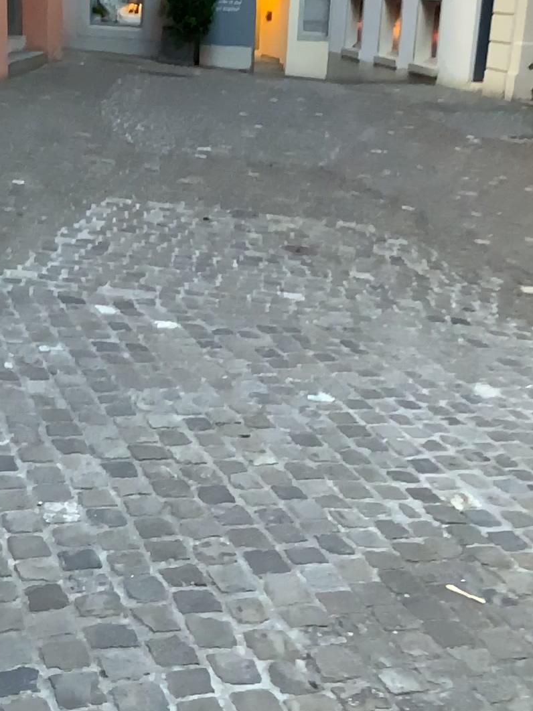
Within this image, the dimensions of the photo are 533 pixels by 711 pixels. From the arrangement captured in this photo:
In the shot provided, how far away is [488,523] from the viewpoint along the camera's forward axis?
287cm

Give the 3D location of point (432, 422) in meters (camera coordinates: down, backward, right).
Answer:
(0.22, -3.50, 0.54)

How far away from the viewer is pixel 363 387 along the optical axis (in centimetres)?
370

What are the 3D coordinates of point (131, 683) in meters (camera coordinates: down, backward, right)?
(0.59, -1.99, -0.24)

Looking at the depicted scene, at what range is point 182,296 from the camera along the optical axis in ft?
14.3

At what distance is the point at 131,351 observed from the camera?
366cm

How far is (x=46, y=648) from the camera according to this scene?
2.03 m

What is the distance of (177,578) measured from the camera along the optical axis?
235 centimetres

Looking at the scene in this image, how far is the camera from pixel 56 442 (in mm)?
2882

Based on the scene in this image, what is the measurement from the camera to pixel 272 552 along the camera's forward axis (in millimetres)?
2528

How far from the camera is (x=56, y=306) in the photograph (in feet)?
13.1
